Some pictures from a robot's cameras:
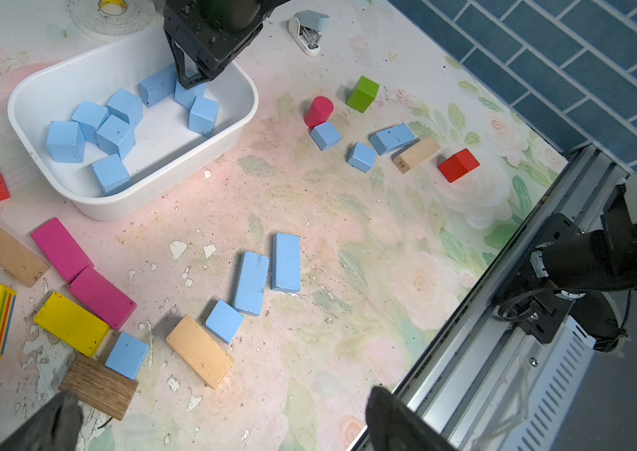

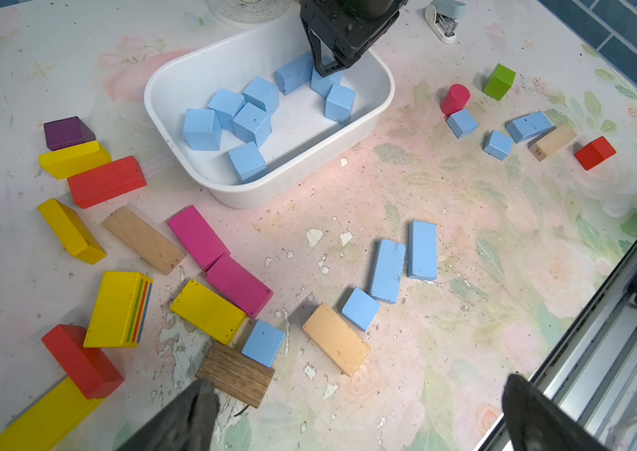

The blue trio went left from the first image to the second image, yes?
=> no
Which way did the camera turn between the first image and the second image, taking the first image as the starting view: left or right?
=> left
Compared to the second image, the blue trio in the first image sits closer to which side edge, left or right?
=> left
